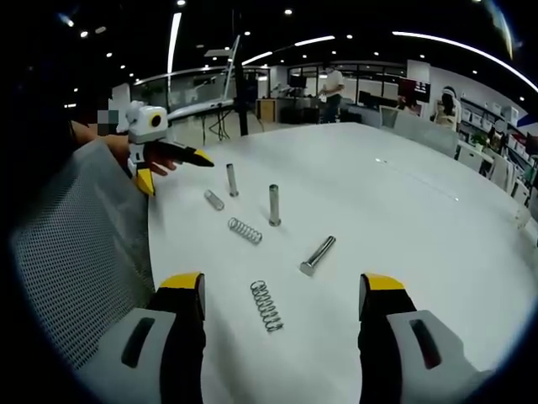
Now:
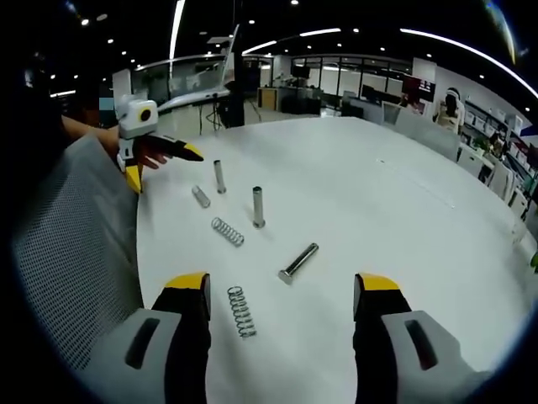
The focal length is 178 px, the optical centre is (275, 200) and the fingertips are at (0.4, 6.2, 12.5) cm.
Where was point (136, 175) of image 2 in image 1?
[148, 178]
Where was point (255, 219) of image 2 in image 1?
[271, 217]
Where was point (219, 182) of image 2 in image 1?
[232, 185]
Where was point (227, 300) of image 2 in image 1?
[250, 296]
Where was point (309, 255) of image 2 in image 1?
[328, 247]
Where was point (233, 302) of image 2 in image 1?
[256, 297]
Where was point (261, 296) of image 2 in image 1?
[284, 289]
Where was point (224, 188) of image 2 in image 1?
[236, 191]
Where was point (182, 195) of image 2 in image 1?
[194, 199]
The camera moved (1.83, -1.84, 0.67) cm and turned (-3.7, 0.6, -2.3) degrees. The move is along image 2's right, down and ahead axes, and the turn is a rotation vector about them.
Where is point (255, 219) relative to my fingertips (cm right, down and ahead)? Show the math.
Match in image 1: (271, 217)
Lens distortion: small
With the camera's turn undone = (271, 217) rotated by (3.7, -0.6, 2.3) degrees = (269, 205)
Parallax in x = 269 - 255 = 14 px
Pixels from centre = 269 - 275 = -6 px
Depth = (focal length * move right - pixels from centre * move ahead) / parallax = (178 * 1.83 - (-6) * 0.67) / 14 = (325.74 - (-4.02)) / 14 = 329.76 / 14 = 23.6 cm
Right of the camera = (x - centre x) * depth / focal length = (255 - 275) * 23.6 / 178 = -2.7 cm
Down from the camera = (y - centre y) * depth / focal length = (219 - 200) * 23.6 / 178 = 2.5 cm
Offset = (right, down, depth) - fingertips = (-2.7, 2.5, 23.6) - (0.4, 6.2, 12.5) = (-3.1, -3.7, 11.1) cm
Between the fingers? no
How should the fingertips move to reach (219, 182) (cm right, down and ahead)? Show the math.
Match in image 1: (232, 185)
Lens distortion: small
With the camera's turn undone = (232, 185) rotated by (3.7, -0.6, 2.3) degrees = (231, 172)
Parallax in x = 231 - 219 = 12 px
Pixels from centre = 231 - 275 = -44 px
Depth = (focal length * move right - pixels from centre * move ahead) / parallax = (178 * 1.83 - (-44) * 0.67) / 12 = (325.74 - (-29.48)) / 12 = 355.22 / 12 = 29.6 cm
Right of the camera ~ -9.6 cm
Down from the camera ~ -3.1 cm
Offset = (right, down, depth) - fingertips = (-9.6, -3.1, 29.6) - (0.4, 6.2, 12.5) = (-10.0, -9.3, 17.1) cm
Between the fingers? no
